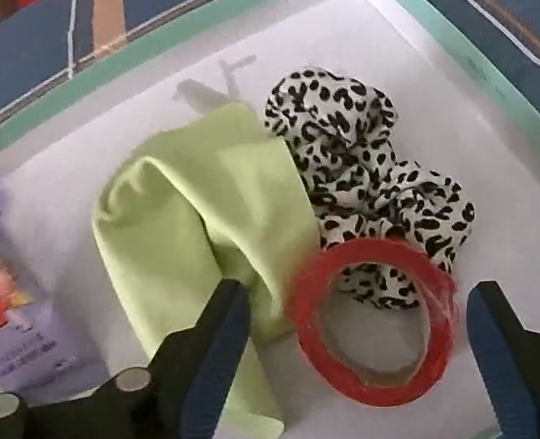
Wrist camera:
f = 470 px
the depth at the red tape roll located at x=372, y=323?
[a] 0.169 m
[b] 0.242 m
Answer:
a
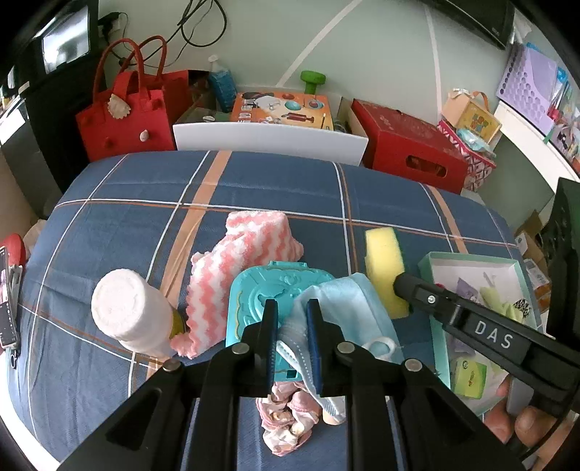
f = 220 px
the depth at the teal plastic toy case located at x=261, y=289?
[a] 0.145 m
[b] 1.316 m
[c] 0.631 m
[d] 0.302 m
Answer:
a
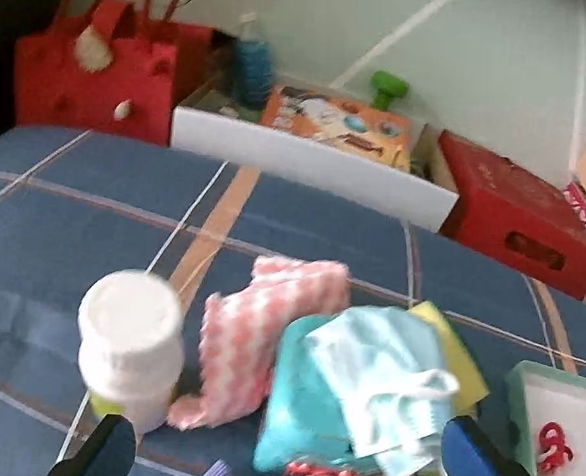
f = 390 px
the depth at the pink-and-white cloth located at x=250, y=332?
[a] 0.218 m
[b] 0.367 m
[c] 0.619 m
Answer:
a
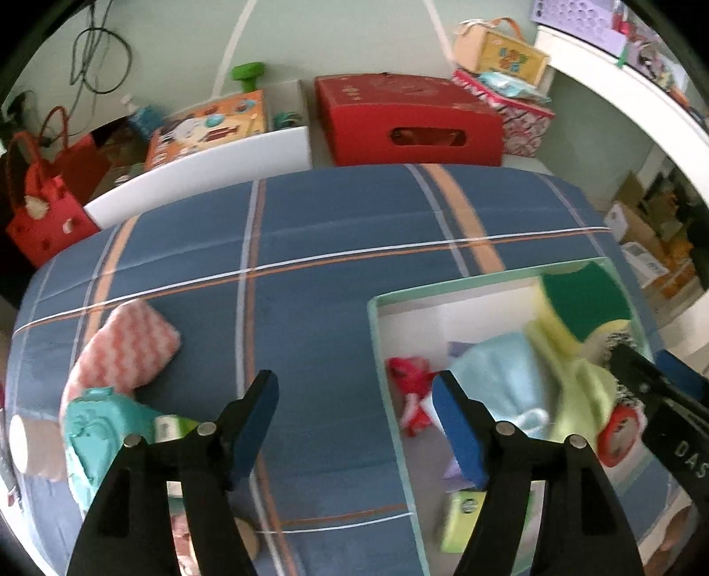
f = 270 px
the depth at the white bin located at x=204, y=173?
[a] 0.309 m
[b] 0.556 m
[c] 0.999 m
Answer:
a
